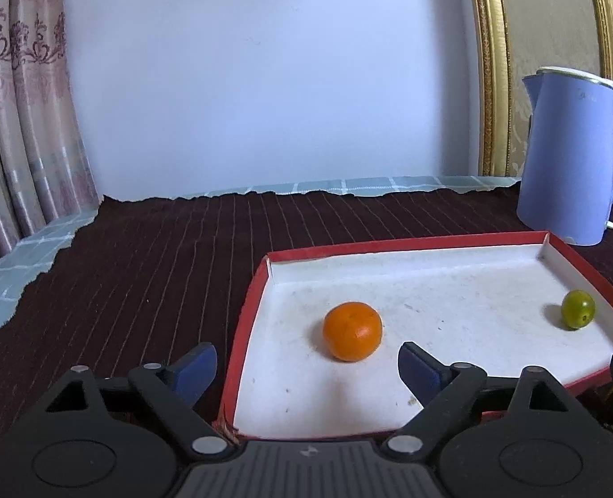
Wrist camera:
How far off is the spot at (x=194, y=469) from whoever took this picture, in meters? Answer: 0.050
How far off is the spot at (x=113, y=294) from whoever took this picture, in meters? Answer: 0.337
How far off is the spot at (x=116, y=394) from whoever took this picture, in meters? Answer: 0.080
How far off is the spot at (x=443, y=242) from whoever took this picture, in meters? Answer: 0.308
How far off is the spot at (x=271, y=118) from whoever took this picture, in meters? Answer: 0.824
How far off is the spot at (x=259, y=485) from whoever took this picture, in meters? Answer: 0.047
